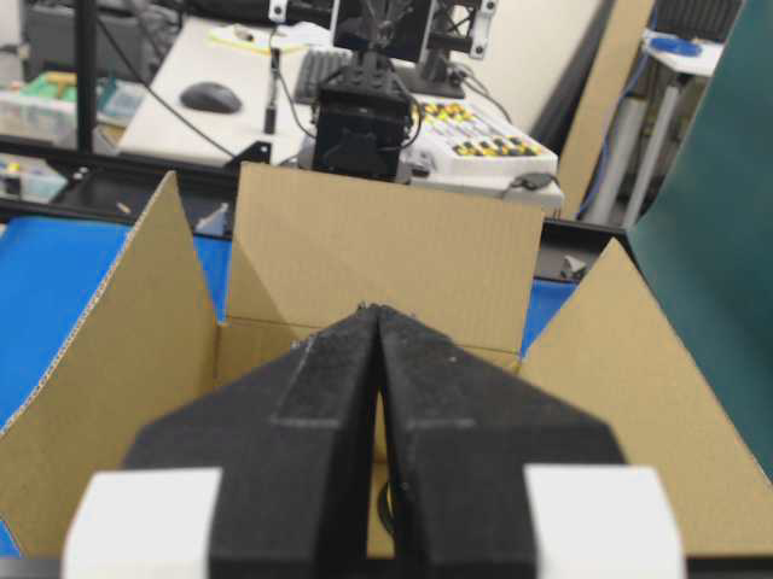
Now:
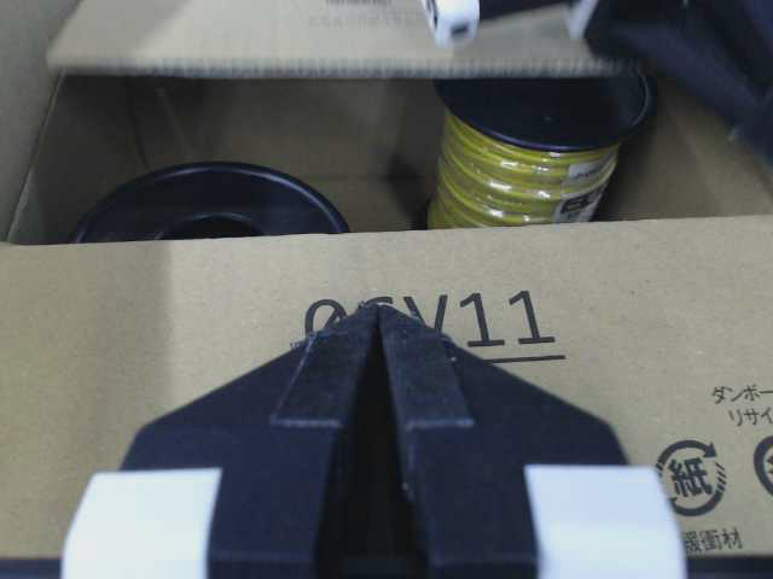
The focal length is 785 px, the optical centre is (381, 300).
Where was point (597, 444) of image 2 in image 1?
on the gripper
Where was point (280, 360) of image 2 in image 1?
on the gripper
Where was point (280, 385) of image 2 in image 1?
on the gripper
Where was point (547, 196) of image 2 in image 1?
hidden
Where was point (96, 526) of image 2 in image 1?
on the gripper
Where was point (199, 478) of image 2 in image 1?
on the gripper
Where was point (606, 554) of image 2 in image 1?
on the gripper
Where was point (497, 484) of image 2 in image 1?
on the gripper
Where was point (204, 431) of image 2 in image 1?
on the gripper
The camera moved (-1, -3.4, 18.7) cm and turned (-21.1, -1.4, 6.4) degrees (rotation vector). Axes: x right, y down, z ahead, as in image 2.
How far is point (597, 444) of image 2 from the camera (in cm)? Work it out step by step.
Same point in image 1: it moves with the camera, so can't triangulate
Depth by eye ≈ 9.0 cm
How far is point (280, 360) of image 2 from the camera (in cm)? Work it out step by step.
Same point in image 1: it moves with the camera, so can't triangulate
Depth by eye ≈ 12.5 cm
